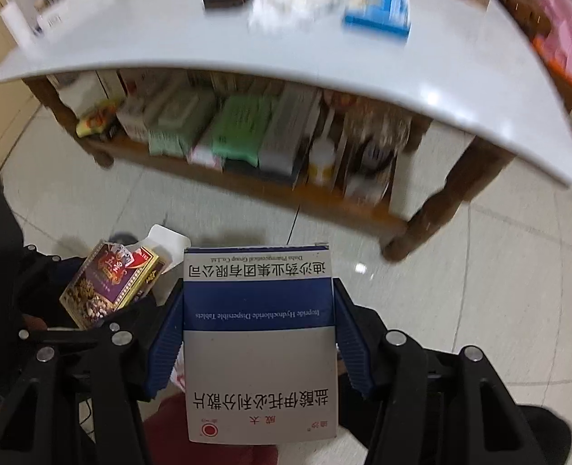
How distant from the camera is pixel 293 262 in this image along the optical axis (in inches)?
4.23

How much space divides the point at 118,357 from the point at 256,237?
2.075 feet

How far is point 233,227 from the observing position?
0.702 m

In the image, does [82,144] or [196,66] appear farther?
[82,144]

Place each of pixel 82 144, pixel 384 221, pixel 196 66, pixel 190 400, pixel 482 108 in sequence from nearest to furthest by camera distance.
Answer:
1. pixel 190 400
2. pixel 482 108
3. pixel 196 66
4. pixel 384 221
5. pixel 82 144

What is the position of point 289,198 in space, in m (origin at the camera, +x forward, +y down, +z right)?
(0.551, -0.066, 0.007)

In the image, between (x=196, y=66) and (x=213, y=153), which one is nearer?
(x=196, y=66)

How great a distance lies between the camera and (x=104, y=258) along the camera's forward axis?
0.178 metres

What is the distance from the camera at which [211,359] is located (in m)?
0.095

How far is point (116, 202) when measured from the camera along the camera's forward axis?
741mm

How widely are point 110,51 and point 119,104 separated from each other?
42.1 cm

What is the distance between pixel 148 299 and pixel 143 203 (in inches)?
25.51

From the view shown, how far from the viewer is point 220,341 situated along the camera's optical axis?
0.097 metres

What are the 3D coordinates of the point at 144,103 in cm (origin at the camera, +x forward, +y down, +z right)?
(51.3, -28.5, -30.9)

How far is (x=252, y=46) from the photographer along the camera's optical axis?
0.201 metres

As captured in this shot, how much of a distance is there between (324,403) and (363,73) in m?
0.212

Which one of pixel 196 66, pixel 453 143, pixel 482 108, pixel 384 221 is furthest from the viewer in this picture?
pixel 453 143

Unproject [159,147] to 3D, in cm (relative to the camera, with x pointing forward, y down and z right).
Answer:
(54.3, -18.3, -27.4)

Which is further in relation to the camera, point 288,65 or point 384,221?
point 384,221

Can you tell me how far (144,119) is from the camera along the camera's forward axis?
511mm

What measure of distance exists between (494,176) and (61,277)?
0.469 meters

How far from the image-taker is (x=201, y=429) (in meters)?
0.086

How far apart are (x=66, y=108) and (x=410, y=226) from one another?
89.0 centimetres
